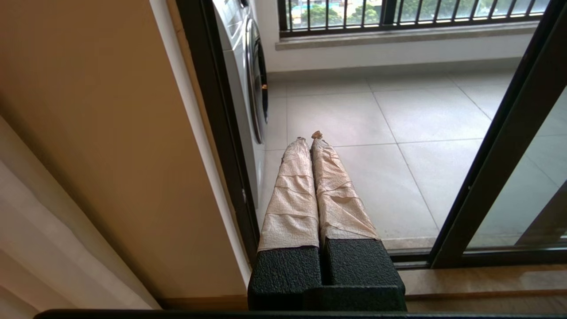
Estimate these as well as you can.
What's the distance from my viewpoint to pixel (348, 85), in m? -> About 2.223m.
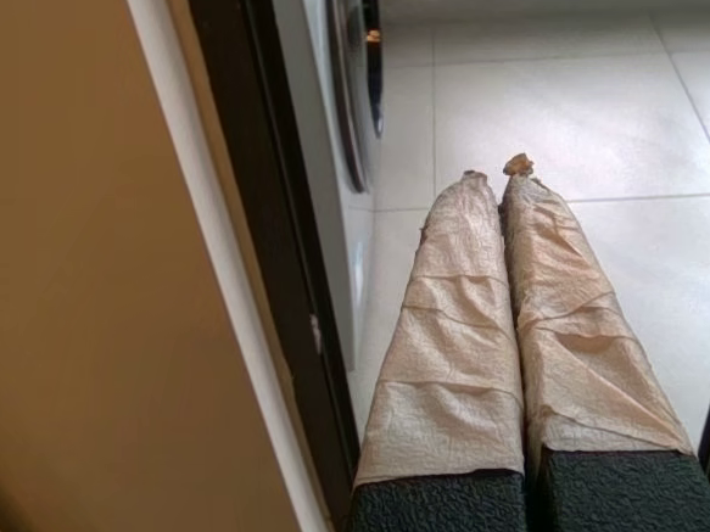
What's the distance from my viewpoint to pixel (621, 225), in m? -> About 1.548m.
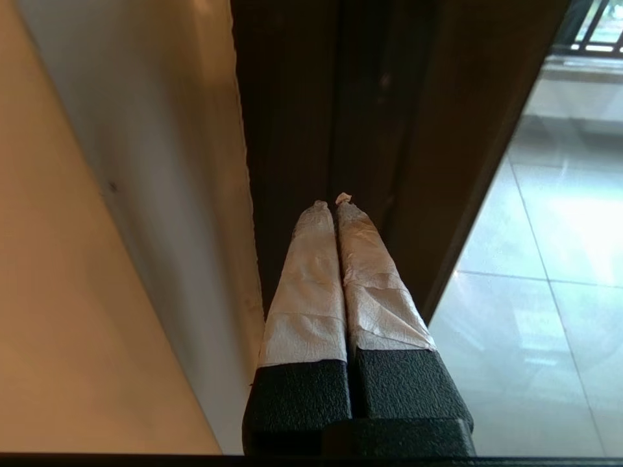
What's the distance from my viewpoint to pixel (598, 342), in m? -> About 1.276m.
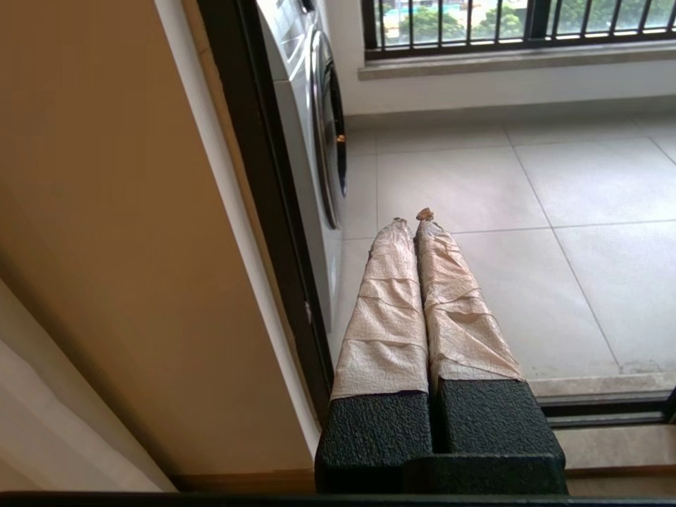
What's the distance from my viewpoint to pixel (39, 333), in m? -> About 0.655m.
